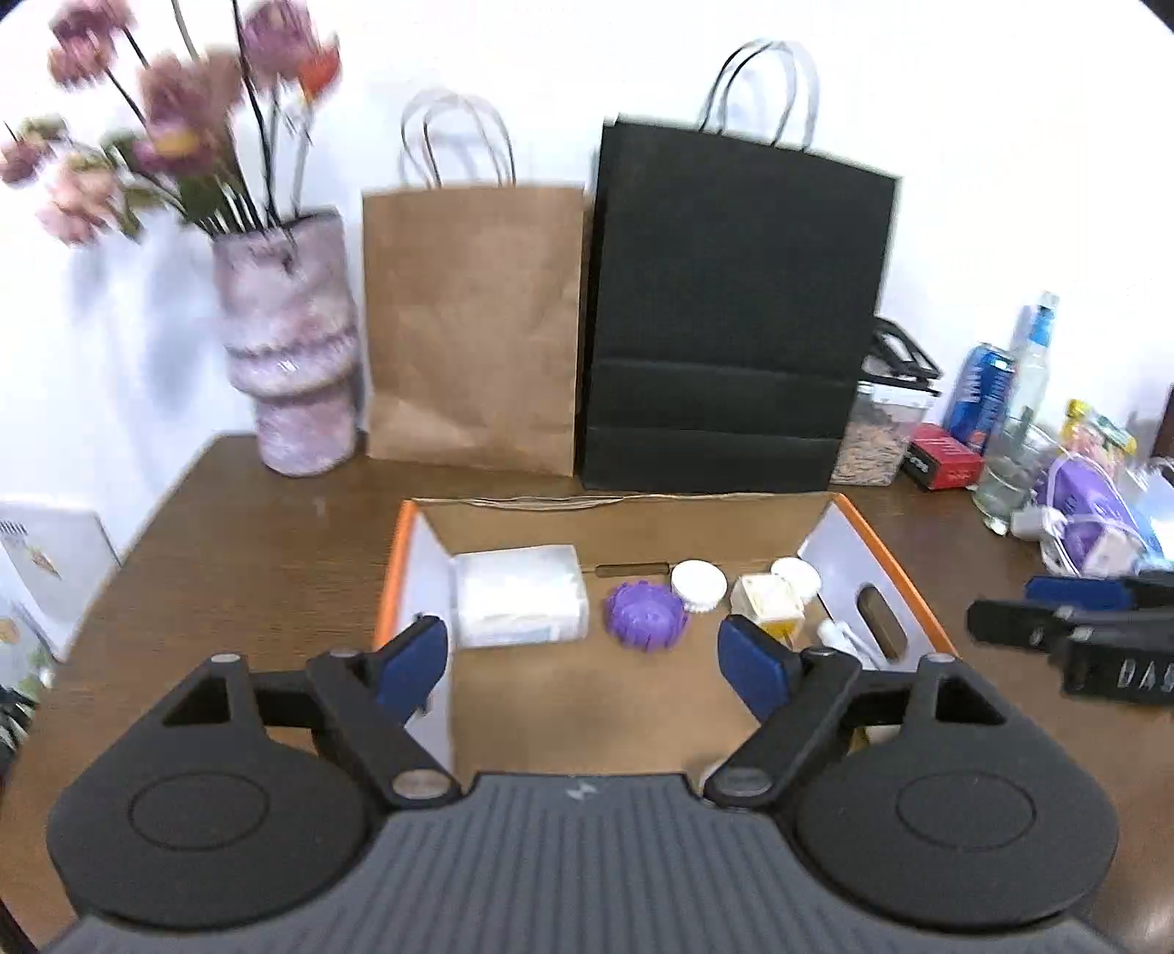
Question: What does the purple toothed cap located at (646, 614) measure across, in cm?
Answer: approx. 6 cm

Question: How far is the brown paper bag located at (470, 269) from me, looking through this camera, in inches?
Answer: approx. 18 in

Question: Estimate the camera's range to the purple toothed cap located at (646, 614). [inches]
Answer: approx. 14 in

